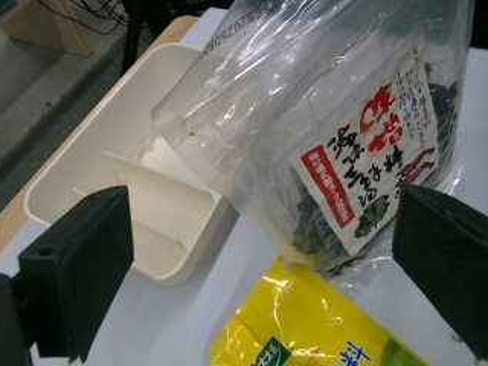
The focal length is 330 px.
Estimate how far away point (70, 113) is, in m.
1.37
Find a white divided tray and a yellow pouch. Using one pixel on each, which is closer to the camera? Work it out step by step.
White divided tray: pixel (194, 208), depth ≈ 34.2 cm
Yellow pouch: pixel (296, 324), depth ≈ 26.7 cm
Depths: 26.7 < 34.2
Closer to the camera: yellow pouch
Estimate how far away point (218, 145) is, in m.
0.16
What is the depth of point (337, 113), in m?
0.17
